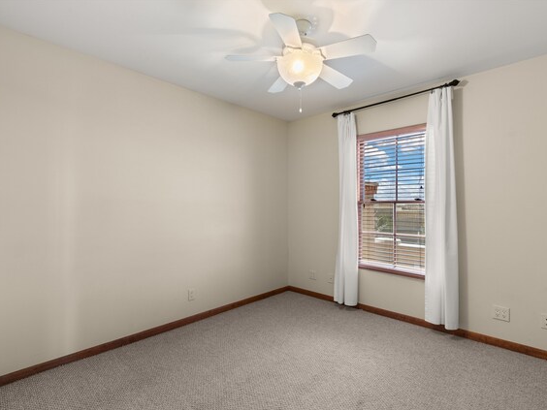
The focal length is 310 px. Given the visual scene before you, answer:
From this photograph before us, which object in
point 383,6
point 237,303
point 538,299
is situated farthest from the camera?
point 237,303

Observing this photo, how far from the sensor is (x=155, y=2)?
1941mm

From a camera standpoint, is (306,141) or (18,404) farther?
(306,141)

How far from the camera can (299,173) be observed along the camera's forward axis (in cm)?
436

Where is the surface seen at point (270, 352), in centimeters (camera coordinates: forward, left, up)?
(268, 3, -128)

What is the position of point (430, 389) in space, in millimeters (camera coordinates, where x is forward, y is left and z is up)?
(2113, -1092, -1283)

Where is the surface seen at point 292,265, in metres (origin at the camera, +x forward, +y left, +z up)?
(4.48, -0.28, -0.87)

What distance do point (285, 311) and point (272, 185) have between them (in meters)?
1.67

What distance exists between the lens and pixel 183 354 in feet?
8.77

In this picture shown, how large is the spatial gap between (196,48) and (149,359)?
8.36ft

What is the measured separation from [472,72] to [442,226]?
146cm

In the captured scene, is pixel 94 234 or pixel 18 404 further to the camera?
pixel 94 234

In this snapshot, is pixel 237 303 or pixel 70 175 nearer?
pixel 70 175

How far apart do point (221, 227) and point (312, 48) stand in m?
2.24

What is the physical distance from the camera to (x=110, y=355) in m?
2.67

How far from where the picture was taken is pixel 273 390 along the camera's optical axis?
2.16 m

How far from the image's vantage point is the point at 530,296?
2.56 metres

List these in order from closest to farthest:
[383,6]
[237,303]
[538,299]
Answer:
[383,6], [538,299], [237,303]

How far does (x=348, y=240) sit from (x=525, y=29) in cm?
245

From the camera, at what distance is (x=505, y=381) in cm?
217

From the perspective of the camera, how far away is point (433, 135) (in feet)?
9.83

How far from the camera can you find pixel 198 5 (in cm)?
194

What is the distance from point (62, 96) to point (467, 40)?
3.16 meters
